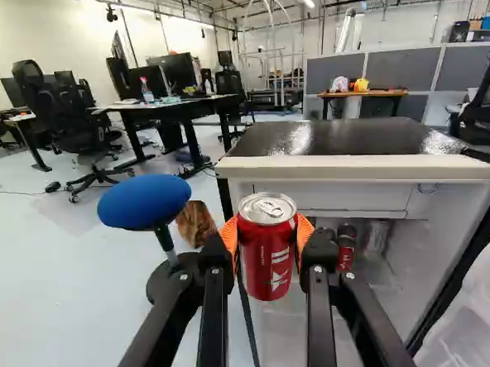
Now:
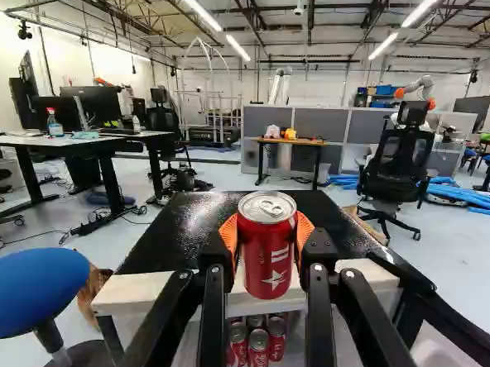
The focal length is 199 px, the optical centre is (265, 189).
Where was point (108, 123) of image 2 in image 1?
[186, 89]
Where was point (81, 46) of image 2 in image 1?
[155, 22]
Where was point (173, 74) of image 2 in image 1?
[234, 38]
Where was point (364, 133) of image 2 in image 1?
[461, 77]
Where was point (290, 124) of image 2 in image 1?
[362, 73]
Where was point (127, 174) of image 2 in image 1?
[203, 137]
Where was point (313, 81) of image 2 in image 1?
[393, 20]
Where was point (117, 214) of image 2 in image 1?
[198, 168]
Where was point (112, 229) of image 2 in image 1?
[196, 179]
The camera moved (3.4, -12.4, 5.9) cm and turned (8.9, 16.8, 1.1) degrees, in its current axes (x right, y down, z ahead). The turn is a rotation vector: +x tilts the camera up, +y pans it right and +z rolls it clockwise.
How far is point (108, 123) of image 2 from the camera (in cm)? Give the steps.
Match in image 1: (186, 89)
Lens distortion: small
With the camera's turn undone = (186, 89) rotated by (-8.9, -16.8, -1.1) degrees = (114, 114)
Disparity in y = 114 - 123 = -9 px, too small to triangulate
Depth: about 200.3 cm
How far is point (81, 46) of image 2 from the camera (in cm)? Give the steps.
Match in image 1: (155, 22)
Lens distortion: too large to triangulate
Depth: about 549.2 cm
